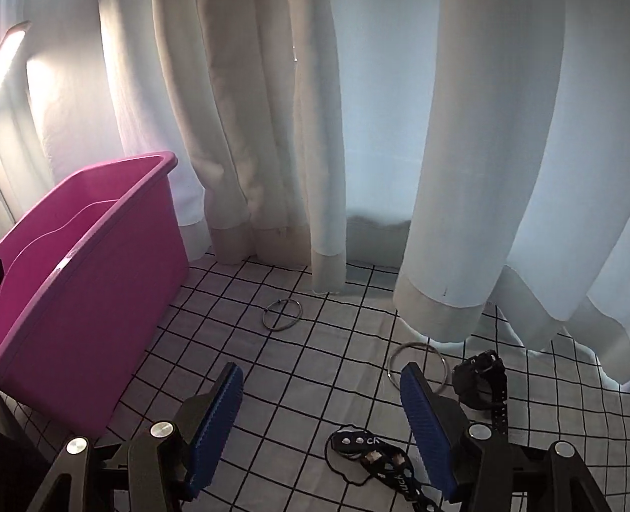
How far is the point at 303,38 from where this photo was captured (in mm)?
205

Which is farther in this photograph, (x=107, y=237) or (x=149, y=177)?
(x=149, y=177)

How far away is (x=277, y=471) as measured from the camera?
23.1cm

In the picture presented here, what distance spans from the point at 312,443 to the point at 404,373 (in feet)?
0.664

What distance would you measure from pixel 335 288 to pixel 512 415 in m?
0.271

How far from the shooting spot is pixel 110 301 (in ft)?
0.868

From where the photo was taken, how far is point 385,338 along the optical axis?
0.343 m

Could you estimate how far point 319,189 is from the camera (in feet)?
0.991

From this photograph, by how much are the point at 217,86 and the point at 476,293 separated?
13.52 inches

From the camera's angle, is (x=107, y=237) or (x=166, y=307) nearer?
(x=107, y=237)

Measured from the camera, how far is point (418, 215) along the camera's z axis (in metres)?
0.275

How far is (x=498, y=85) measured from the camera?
6.24 inches

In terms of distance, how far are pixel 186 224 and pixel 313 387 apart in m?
0.292

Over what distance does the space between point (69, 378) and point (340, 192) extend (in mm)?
325

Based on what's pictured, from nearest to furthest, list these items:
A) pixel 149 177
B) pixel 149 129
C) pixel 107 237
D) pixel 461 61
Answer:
1. pixel 461 61
2. pixel 107 237
3. pixel 149 177
4. pixel 149 129

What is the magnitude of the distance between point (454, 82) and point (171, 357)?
0.399m

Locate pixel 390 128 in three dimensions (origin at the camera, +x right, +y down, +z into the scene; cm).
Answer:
(7.8, -13.7, 30.0)

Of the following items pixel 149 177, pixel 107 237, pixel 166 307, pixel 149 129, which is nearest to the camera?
pixel 107 237

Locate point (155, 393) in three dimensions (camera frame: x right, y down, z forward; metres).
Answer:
(-0.186, 0.151, 0.292)

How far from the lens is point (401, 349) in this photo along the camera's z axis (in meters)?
0.331

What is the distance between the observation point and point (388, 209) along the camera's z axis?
37.6 cm

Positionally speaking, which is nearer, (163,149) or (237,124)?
(237,124)

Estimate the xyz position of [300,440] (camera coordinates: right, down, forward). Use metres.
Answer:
(-0.015, 0.175, 0.255)
